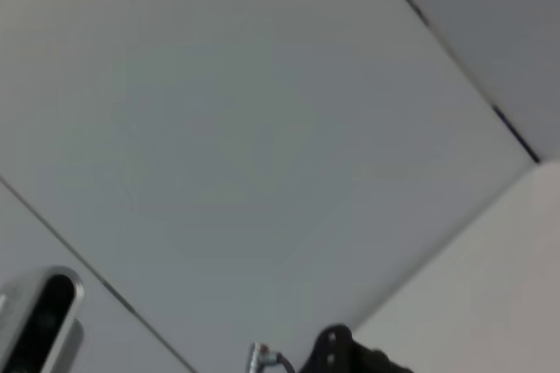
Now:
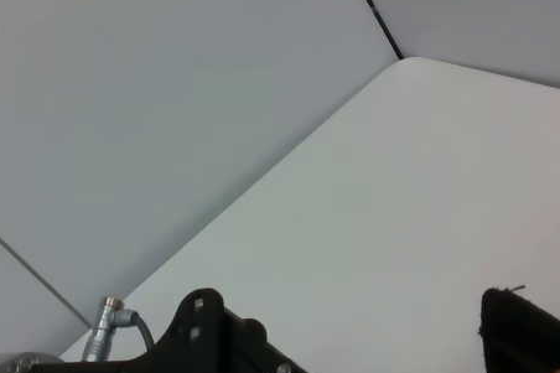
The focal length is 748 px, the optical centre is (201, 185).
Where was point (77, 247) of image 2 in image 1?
[237, 347]
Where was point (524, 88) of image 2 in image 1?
out of view
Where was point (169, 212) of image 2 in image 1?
[321, 312]
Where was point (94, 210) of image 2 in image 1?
[251, 311]
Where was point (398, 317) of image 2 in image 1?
out of view
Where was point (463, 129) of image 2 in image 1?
out of view
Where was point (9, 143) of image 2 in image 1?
[173, 252]
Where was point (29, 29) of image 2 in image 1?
[186, 152]
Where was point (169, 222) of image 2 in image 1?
[322, 322]
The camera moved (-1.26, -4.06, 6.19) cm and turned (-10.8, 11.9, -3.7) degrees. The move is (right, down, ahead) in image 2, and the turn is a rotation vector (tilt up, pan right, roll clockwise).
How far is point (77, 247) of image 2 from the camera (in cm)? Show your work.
Same point in image 1: (237, 347)
Lens distortion: small
Corrected for the turn = (237, 347) rotated by (10.8, -11.9, 3.7) degrees = (75, 201)
Parallax in y = 201 - 247 = -46 px
Pixels from centre = 201 - 185 = 16 px
Depth = (focal length * move down - pixels from centre * move ahead) / parallax = (748 * (-4.06) - 16 * 6.19) / (-46) = (-3036.88 - 99.04) / (-46) = -3135.92 / (-46) = 68.2 cm
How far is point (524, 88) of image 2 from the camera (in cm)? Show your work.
Same point in image 1: out of view, so can't triangulate
Depth ~ 60.0 cm
